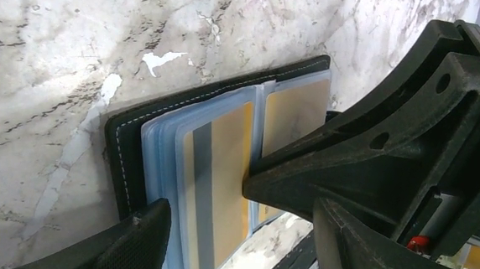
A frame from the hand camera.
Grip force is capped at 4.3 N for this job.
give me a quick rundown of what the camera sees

A black item with pale stitching along its edge lies open on a marble-look surface, with clear plastic sleeves holding card-like inserts. A black gripper part reaches in from the right over the sleeves, and dark fingertips show along the bottom edge.

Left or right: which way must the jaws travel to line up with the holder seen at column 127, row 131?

left

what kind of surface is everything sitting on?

It's a pale, marble-patterned surface with grey veining.

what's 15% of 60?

15% of 60 is 9.

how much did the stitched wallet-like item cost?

The photo can't tell me what it cost.

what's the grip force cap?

4.3 N

